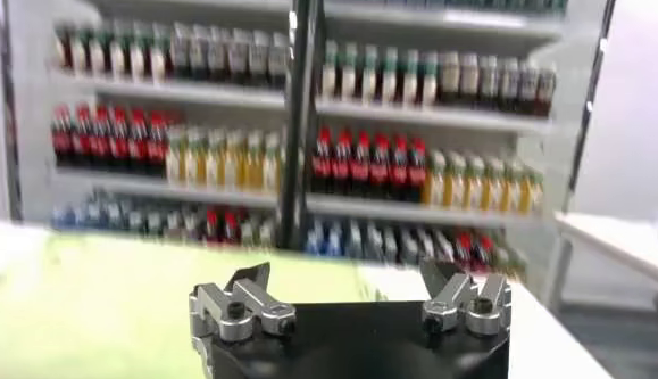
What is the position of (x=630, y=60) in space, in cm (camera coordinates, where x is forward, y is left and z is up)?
(188.5, -155.3, 66.2)

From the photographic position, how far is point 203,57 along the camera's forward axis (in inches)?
52.64

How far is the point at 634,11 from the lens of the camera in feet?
5.91

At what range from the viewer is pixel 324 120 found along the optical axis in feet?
4.45

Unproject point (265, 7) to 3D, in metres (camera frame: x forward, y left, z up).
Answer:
(1.264, 0.214, 0.611)

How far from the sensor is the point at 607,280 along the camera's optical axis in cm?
214.9

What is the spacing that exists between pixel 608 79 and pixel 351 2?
4.986 feet

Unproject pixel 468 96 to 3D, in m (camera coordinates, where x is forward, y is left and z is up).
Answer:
(1.319, -0.496, 0.330)

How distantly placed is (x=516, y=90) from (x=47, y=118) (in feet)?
5.87

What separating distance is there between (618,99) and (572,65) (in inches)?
39.26

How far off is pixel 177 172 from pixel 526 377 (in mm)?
1005

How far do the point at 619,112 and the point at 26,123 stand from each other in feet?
9.19

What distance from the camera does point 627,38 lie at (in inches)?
72.58

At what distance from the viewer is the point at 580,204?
2.21 meters

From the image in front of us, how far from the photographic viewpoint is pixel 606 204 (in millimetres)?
2193

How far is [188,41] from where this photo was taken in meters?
1.35

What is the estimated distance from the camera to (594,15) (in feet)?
3.99

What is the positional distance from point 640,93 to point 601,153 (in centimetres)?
34.9
